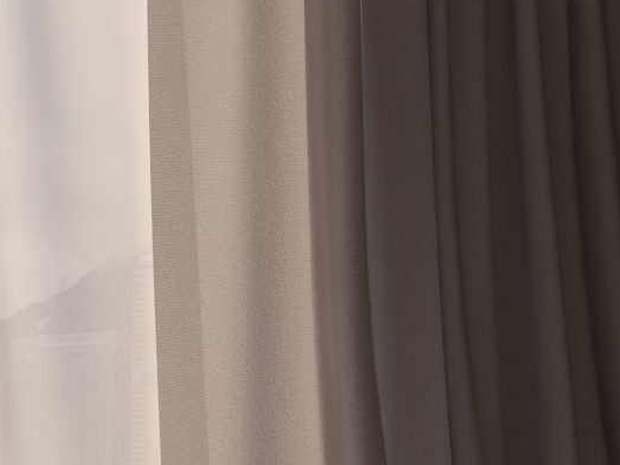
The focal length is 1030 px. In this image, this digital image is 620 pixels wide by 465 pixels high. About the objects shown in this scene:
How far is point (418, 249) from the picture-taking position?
171 cm

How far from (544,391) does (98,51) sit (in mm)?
913

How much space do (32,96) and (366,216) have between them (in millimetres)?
535

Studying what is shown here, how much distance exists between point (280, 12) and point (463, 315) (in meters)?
0.58

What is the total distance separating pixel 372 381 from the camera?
1.59m

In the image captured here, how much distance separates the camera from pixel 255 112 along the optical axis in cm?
163

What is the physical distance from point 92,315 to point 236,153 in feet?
1.05

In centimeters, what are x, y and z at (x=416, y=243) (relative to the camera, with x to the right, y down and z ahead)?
(18, 2, 171)

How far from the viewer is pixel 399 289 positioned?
171cm

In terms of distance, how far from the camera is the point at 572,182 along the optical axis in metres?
1.90

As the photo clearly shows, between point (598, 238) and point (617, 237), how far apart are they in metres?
0.04

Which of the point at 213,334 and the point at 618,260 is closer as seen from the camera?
the point at 213,334

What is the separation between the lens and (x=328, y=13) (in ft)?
5.41

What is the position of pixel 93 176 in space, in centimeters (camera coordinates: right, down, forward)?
(-30, -8, 153)

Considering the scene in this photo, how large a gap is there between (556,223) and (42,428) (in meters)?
0.89

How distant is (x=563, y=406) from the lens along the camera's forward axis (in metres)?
1.73

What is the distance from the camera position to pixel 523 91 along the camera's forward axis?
72.2 inches

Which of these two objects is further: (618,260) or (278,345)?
(618,260)

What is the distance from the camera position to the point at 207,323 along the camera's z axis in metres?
1.60

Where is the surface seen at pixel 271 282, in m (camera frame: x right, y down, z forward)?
(-0.06, 0.07, 1.60)

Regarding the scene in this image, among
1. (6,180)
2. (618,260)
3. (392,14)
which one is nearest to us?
(6,180)

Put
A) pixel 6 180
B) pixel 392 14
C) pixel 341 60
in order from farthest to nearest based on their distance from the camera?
1. pixel 392 14
2. pixel 341 60
3. pixel 6 180

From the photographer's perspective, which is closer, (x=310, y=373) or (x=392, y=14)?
(x=310, y=373)
